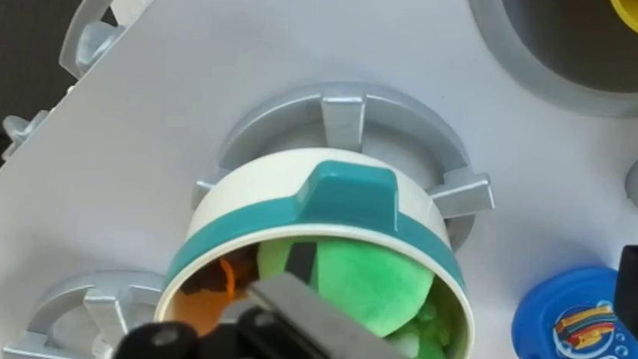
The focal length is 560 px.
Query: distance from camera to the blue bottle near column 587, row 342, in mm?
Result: around 264 mm
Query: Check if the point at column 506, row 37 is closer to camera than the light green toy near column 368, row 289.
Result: no
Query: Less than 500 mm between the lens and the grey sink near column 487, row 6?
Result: yes
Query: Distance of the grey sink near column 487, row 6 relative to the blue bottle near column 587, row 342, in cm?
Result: around 16.8 cm
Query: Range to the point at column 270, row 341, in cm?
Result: around 10.5 cm
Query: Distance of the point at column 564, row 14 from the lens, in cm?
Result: around 22.1 cm
